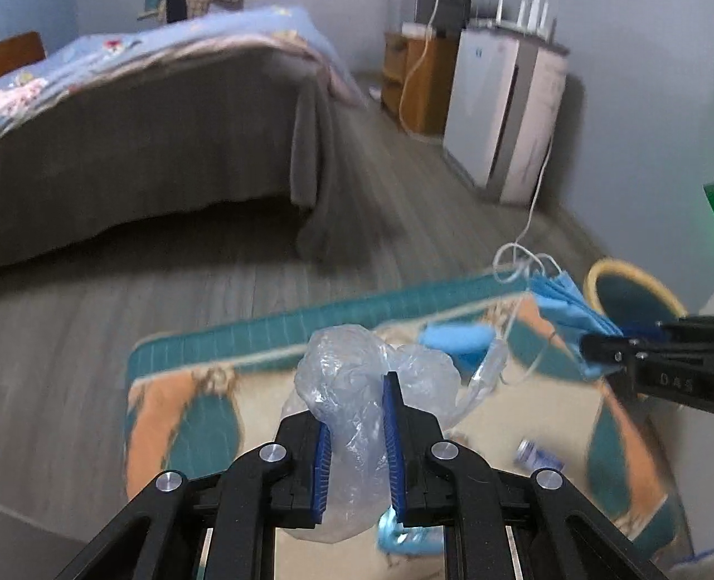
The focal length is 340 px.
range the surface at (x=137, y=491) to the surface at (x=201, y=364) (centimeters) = 14.6
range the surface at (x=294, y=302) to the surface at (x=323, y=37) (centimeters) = 63.0
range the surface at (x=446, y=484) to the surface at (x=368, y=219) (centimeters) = 91.6
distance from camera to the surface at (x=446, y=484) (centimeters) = 6.5
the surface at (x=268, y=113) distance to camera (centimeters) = 60.5
